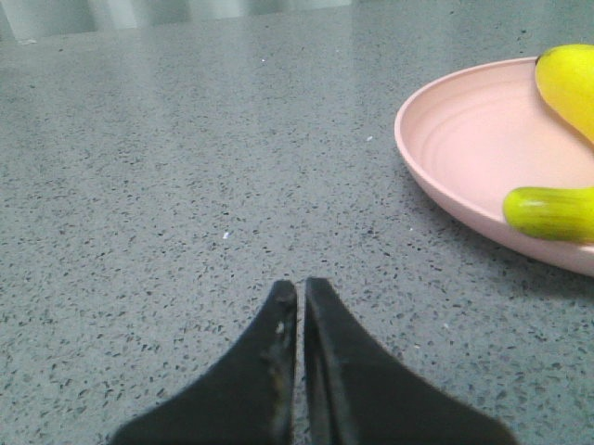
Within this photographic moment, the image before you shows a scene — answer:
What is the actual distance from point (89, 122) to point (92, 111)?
1.01 inches

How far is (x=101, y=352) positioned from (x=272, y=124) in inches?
7.95

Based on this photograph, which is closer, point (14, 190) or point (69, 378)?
point (69, 378)

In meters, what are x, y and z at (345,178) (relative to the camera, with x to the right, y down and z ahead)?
(0.027, -0.015, 0.259)

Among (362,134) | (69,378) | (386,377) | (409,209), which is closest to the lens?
(386,377)

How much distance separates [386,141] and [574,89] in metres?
0.105

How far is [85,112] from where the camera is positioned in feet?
1.251

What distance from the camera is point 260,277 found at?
7.76 inches

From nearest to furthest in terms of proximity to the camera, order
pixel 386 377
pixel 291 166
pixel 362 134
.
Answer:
pixel 386 377 → pixel 291 166 → pixel 362 134

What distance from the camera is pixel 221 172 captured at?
277 millimetres

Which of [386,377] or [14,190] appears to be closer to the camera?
[386,377]

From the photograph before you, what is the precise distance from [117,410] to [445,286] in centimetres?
12.7

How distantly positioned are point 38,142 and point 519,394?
0.341 meters

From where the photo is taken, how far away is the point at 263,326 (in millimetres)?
87

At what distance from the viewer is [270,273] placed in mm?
199

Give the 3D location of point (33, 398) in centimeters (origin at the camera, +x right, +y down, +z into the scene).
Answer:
(-9.0, 6.6, 15.7)

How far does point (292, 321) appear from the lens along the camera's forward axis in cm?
9.0

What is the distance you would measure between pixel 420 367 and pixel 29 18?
2.360ft

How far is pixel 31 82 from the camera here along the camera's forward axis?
1.537 ft

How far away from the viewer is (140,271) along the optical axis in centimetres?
20.8

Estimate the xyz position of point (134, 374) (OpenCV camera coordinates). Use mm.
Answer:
(-57, 60, 162)

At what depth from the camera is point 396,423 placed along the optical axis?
54 mm

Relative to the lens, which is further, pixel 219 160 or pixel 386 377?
pixel 219 160
